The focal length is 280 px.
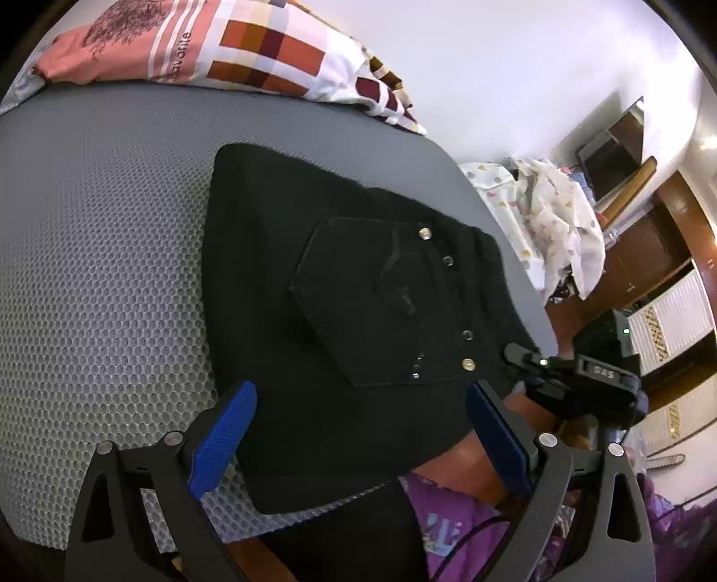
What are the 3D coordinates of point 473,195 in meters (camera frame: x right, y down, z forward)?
(0.251, -0.231, 0.533)

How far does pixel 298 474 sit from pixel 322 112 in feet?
1.526

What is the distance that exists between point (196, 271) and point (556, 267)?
966 millimetres

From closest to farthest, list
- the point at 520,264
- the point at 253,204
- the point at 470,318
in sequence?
the point at 253,204
the point at 470,318
the point at 520,264

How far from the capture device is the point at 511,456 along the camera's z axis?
0.216 feet

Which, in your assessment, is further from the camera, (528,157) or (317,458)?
(528,157)

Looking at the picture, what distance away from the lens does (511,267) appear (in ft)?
1.521

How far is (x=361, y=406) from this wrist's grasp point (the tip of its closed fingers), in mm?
30

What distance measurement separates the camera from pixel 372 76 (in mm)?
396

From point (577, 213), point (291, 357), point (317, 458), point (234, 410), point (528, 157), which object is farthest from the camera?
point (528, 157)

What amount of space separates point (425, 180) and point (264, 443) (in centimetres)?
44.1

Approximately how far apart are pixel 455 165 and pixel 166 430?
0.700 meters

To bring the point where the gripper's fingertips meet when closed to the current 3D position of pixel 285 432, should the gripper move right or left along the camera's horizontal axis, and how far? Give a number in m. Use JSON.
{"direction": "left", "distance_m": 0.037}

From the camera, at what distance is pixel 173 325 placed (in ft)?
0.445

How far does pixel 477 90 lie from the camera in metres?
0.572

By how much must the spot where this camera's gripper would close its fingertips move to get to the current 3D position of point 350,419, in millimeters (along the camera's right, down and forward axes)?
(-4, 30, 12)

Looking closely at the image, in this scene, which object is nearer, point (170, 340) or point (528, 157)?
point (170, 340)

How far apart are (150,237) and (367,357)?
0.559ft

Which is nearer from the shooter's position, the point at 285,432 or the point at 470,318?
the point at 285,432

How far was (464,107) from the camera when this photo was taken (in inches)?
24.77

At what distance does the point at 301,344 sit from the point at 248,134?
9.83 inches

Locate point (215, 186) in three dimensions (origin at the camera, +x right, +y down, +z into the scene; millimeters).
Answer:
(-108, -87, 176)

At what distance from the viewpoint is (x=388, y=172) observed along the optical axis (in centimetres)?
36.5

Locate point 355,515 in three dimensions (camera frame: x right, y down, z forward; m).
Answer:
(-0.002, 0.136, 0.136)

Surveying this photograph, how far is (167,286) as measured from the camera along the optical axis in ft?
0.470

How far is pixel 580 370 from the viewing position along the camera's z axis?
0.540 feet

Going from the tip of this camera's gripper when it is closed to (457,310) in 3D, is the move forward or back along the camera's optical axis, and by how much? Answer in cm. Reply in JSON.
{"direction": "forward", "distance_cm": 8.3}
